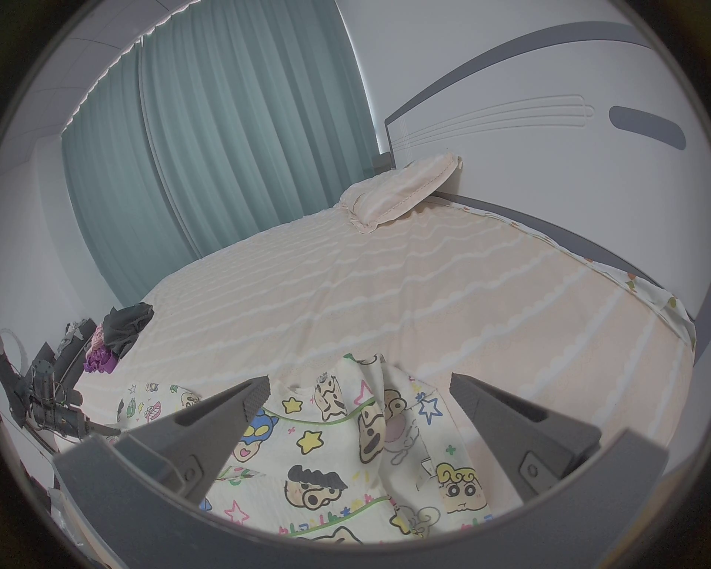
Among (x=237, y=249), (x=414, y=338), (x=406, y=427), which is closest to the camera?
(x=406, y=427)

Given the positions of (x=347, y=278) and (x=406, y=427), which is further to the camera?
(x=347, y=278)

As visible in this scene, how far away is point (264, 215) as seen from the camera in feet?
4.583

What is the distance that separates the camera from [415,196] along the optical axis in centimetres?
59.1

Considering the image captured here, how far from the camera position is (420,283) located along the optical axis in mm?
306

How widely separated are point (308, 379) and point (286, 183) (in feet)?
4.888

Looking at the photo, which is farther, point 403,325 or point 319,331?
point 319,331

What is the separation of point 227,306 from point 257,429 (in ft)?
1.178

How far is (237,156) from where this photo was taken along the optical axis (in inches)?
44.19

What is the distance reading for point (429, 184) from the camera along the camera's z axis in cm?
57.6

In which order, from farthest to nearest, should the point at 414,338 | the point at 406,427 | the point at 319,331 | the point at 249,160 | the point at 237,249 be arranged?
the point at 249,160 > the point at 237,249 > the point at 319,331 > the point at 414,338 > the point at 406,427

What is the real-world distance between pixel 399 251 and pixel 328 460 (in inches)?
15.27

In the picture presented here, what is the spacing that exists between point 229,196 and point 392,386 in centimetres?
168.9

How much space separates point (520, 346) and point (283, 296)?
0.409 m

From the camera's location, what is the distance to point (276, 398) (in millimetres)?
187

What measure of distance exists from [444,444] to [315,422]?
11.9 centimetres

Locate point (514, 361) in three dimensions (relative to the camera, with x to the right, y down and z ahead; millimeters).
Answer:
(168, 80, 157)

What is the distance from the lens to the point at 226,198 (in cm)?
125.8

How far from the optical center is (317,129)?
46.00 inches

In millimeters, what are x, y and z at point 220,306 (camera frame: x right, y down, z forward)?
(-354, 55, 440)

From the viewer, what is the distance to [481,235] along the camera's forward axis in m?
0.382

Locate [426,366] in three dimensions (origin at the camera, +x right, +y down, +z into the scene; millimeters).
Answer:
(77, 86, 189)

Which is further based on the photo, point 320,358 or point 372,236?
point 372,236
